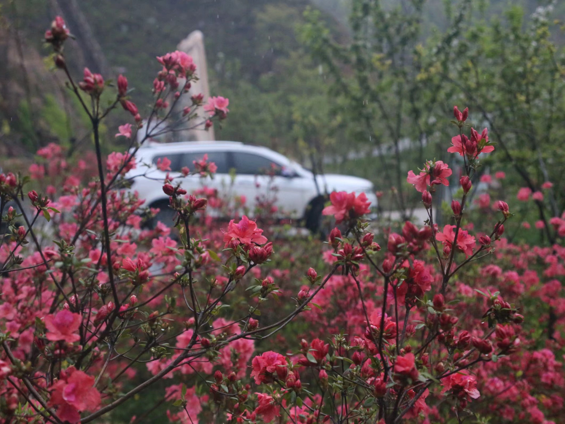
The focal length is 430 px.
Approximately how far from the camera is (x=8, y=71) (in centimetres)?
1596

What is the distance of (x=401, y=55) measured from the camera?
20.1 feet

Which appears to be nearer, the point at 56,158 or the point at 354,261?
the point at 354,261

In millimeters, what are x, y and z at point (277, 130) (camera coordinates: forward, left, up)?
(21703, 263, 4114)

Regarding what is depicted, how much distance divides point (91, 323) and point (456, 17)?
584cm

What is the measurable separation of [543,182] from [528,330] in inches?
122

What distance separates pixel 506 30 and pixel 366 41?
187 centimetres

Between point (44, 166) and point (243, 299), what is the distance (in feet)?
9.94

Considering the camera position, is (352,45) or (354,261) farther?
(352,45)

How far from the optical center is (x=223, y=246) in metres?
3.26

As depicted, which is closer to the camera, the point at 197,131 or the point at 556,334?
the point at 556,334

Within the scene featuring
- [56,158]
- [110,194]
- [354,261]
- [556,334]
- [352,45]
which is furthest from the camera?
[352,45]

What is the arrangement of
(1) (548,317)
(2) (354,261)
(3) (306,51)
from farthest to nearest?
(3) (306,51) > (1) (548,317) > (2) (354,261)

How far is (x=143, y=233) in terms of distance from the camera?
7.78 feet

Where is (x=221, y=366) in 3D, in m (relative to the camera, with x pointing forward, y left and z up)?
(2.23, 0.32, -0.81)

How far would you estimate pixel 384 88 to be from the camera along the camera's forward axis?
618cm

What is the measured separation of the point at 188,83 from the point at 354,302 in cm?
159

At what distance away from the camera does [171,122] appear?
1909mm

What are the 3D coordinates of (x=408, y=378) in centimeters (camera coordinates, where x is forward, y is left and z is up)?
(85, -25, -33)

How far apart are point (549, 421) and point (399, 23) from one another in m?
5.47

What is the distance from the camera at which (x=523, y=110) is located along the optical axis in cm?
515

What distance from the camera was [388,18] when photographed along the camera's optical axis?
6.07 meters

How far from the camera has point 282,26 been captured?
3448 cm
